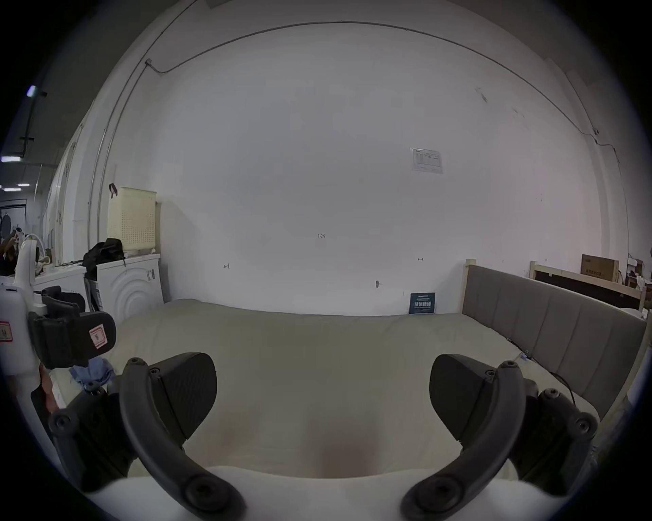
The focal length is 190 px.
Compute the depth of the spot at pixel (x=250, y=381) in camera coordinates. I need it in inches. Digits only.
19.6
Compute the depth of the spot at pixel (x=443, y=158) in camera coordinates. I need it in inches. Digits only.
39.4
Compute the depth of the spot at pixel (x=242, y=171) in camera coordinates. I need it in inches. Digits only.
43.1
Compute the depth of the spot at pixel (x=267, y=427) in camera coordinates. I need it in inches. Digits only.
13.2
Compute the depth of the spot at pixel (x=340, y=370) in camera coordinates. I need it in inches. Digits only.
22.9
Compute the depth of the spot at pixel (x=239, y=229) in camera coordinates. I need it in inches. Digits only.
45.0
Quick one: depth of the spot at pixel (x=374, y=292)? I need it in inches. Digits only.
44.4
